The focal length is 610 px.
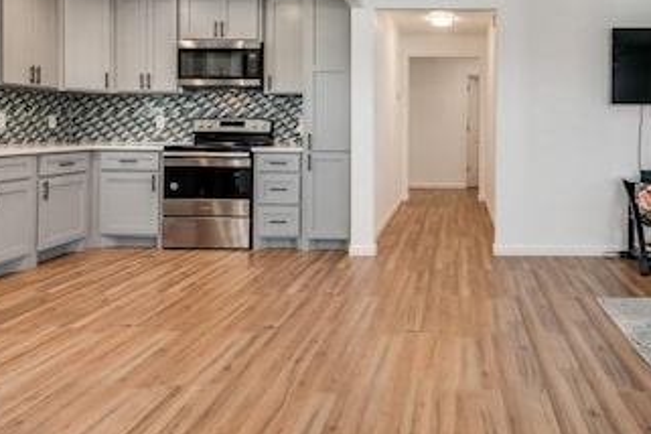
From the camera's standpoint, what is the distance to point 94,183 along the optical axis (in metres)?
5.69

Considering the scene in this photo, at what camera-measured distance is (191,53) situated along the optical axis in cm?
568

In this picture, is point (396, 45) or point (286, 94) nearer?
point (286, 94)

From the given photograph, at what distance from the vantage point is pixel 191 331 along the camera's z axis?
3518 mm

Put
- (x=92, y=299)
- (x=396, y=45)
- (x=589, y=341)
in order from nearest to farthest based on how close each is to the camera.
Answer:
(x=589, y=341)
(x=92, y=299)
(x=396, y=45)

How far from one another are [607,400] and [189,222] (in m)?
3.97

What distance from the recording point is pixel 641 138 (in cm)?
514

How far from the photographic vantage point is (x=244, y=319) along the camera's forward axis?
12.2 ft

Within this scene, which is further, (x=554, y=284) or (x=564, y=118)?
(x=564, y=118)

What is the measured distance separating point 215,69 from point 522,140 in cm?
290

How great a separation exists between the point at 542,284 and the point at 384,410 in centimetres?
227

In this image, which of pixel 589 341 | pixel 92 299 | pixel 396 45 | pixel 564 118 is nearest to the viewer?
pixel 589 341

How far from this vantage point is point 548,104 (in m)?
5.20

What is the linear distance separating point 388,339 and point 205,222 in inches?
109

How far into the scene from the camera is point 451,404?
2587 millimetres

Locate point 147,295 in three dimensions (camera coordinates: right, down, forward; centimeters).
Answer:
(-118, 50, 424)

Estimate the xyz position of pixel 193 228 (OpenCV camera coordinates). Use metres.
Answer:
(-1.18, 0.08, 5.66)

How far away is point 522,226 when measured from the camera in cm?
537

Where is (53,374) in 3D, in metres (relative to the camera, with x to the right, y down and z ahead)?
(-1.23, 0.70, 2.98)

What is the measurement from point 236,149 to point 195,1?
1469 mm

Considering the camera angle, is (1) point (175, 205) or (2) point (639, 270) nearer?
(2) point (639, 270)

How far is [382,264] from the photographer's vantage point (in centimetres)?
512

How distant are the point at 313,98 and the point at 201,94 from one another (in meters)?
1.23
